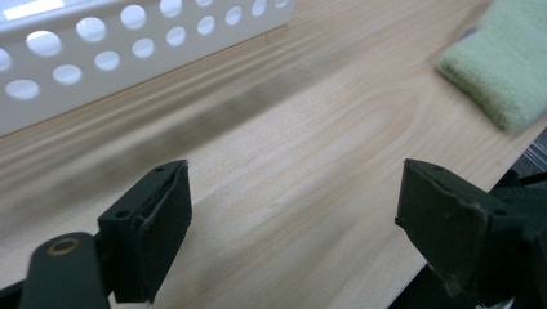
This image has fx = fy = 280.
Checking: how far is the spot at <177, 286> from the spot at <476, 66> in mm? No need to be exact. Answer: 189
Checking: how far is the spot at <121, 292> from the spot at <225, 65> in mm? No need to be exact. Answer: 115
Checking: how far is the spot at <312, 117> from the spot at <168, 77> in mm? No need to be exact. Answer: 74
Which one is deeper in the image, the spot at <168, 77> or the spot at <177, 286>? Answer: spot at <168, 77>
